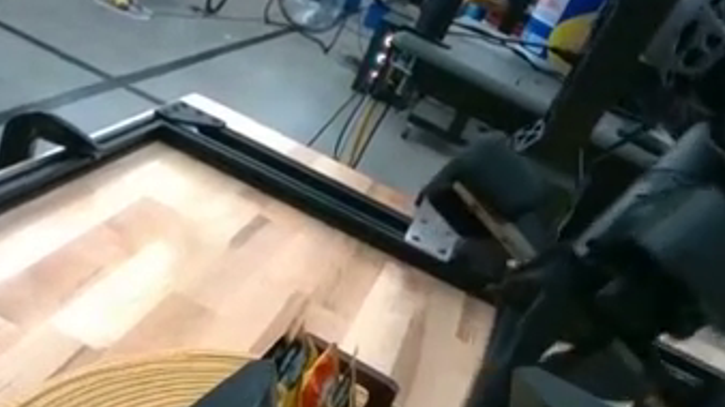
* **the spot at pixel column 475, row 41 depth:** 4 feet
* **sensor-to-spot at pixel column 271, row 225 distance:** 2 feet
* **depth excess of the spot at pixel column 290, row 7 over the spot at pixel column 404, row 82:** 12 feet
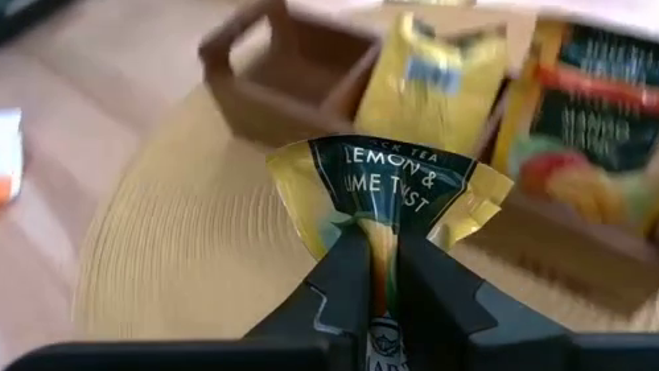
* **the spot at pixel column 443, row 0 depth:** 1 foot
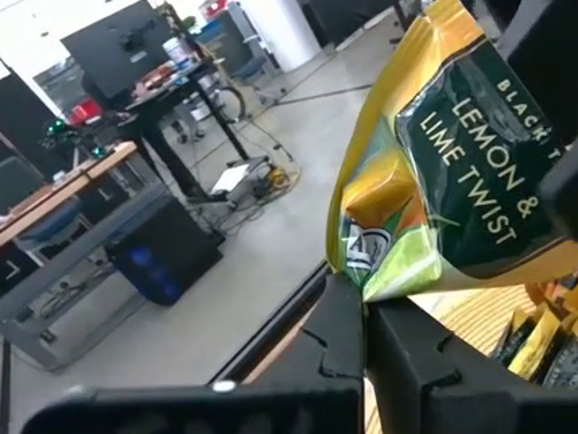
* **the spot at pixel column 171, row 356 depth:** 7 feet
